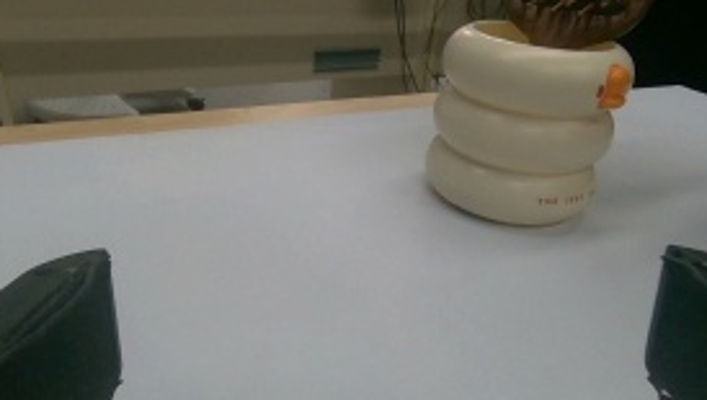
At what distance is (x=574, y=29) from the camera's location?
31.7 centimetres

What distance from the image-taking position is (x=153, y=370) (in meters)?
0.20

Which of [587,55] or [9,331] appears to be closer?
[9,331]

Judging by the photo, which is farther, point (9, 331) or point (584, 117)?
point (584, 117)

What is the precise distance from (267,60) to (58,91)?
0.53 metres

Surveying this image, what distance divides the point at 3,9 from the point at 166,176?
1.12 m

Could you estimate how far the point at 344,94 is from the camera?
5.550ft

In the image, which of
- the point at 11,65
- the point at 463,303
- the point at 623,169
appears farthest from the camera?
the point at 11,65

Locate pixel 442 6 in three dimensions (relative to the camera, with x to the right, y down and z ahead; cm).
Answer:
(25.5, -56.0, 168.0)

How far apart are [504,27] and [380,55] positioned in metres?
1.37

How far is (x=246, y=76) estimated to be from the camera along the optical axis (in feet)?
5.00

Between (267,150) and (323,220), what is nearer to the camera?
(323,220)

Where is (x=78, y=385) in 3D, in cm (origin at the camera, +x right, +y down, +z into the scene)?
(-3.9, 2.6, 7.5)

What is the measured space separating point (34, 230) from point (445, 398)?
21.6 cm

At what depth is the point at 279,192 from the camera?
0.34 metres

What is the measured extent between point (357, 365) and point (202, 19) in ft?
4.39

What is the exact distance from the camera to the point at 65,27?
125.2cm

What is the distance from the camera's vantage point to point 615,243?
1.051 feet

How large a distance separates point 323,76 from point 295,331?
1.46m

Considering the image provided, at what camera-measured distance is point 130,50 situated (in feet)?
4.41

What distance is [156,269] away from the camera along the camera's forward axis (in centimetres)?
25.6

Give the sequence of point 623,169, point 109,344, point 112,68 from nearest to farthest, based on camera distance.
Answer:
point 109,344 → point 623,169 → point 112,68

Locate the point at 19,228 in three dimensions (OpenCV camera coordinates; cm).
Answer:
(-17.0, 1.4, 27.5)
